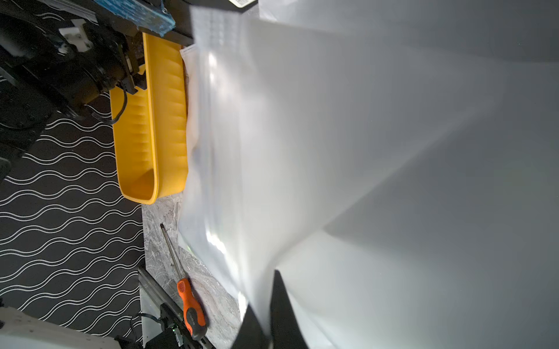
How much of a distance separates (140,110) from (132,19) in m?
0.307

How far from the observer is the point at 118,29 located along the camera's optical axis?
0.862 ft

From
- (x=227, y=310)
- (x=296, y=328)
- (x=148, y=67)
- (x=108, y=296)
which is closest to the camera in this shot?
(x=296, y=328)

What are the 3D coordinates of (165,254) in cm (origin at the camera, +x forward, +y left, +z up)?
(49.6, 26.8, -19.7)

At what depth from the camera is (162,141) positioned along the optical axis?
0.306 m

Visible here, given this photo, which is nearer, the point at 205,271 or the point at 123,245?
the point at 205,271

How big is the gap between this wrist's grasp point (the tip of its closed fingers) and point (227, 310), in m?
0.308

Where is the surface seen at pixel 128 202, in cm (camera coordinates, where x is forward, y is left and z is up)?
(62.5, 45.5, -9.6)

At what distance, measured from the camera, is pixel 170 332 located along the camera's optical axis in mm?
442

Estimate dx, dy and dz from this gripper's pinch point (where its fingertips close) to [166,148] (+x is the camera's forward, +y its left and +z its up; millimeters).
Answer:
(216, 167, 84)

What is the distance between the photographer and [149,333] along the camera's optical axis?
0.596m

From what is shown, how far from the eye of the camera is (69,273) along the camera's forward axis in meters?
0.528

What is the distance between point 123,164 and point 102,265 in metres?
0.325

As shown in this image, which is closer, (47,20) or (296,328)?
(296,328)

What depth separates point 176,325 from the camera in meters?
0.452

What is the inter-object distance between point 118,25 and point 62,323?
2.342 ft

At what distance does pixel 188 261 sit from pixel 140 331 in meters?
0.481

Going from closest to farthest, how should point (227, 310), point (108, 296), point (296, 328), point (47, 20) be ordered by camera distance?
point (296, 328) < point (227, 310) < point (47, 20) < point (108, 296)

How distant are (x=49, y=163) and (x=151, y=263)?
13.91 inches

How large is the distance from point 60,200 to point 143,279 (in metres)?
0.310

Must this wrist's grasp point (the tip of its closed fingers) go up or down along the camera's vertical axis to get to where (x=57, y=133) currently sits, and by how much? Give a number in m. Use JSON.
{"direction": "up", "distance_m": 0.140}

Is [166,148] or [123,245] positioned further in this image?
[123,245]

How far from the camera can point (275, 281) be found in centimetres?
8.6

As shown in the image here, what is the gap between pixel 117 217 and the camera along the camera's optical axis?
60.3cm

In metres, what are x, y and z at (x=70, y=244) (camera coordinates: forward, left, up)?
(0.526, 0.542, -0.185)

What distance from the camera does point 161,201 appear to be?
1.606 feet

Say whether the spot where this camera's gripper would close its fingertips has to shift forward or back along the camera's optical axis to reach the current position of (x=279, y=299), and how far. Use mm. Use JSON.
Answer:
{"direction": "back", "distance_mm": 21}
